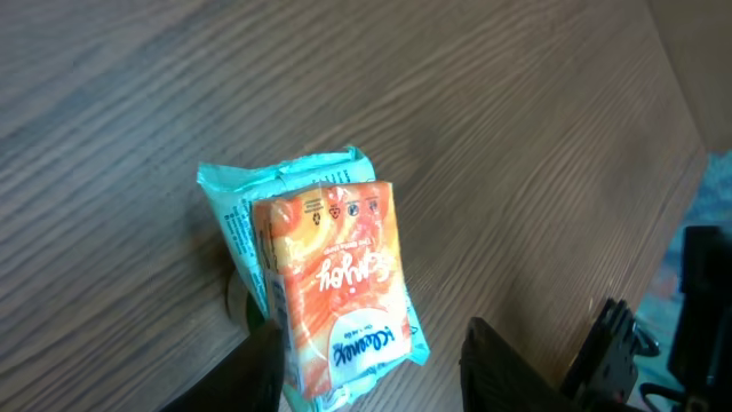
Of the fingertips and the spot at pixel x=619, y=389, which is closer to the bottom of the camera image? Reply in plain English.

The spot at pixel x=619, y=389 is nearer the bottom of the camera image than the fingertips.

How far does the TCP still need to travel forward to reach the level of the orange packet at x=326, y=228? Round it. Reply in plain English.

Looks like 5 cm.

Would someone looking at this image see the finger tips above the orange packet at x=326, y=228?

No.

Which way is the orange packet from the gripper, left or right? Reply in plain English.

From what I can see, left.

